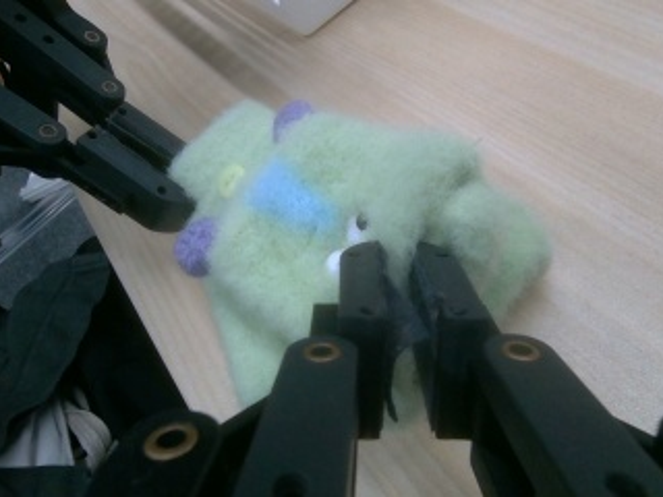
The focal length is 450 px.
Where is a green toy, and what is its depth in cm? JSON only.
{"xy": [311, 181], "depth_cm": 11.1}
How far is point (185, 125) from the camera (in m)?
0.225
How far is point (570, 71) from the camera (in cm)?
16.7
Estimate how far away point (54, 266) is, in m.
0.317
